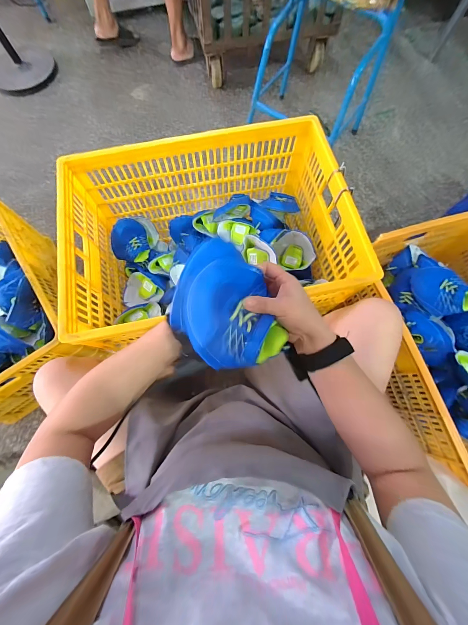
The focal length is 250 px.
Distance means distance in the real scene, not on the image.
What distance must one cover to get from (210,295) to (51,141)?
4.433ft

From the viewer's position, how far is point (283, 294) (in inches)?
12.69

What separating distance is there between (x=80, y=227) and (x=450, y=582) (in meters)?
0.808

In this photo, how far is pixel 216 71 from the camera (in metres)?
1.154

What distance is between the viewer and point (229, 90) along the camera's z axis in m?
1.237

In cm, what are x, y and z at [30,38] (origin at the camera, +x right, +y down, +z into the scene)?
(-111.9, -149.6, 132.3)

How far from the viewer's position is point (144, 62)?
126.2 centimetres

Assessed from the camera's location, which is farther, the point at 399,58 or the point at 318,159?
the point at 399,58

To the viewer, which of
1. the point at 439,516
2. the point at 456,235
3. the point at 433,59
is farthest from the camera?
the point at 433,59

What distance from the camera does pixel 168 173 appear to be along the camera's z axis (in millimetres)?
698

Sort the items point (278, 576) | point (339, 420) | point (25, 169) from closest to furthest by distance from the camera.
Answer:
point (278, 576) < point (339, 420) < point (25, 169)

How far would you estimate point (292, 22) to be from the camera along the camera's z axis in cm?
105.2

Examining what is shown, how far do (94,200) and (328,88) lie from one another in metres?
1.404

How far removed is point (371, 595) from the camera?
0.175 meters

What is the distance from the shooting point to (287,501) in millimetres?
234

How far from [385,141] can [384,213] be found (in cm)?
40.4

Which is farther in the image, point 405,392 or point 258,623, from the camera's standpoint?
point 405,392

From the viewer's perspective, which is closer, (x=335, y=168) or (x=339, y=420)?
(x=339, y=420)

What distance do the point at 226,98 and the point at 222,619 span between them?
163.4cm

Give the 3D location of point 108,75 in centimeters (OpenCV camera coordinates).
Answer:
(-63.0, -118.0, 121.7)

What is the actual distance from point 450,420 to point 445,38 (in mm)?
1783

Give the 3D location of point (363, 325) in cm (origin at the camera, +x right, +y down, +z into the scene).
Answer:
(25.8, 2.4, 51.3)

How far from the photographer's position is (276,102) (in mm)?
1241
